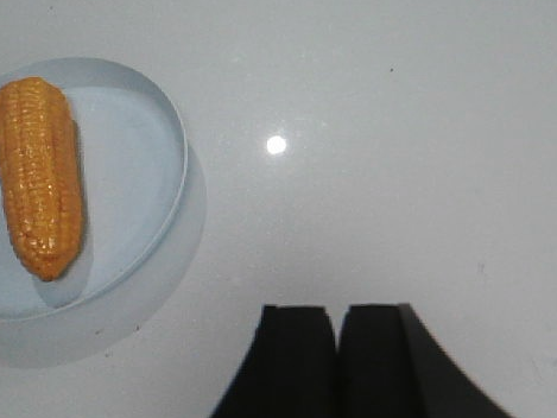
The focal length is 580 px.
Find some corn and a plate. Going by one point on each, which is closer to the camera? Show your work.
Corn: pixel (36, 176), depth ≈ 34.0 cm
Plate: pixel (143, 176), depth ≈ 38.1 cm
Depths: 34.0 < 38.1
Closer: corn
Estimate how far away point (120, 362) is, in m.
0.330
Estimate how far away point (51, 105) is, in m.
0.369
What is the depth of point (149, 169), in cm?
38.3
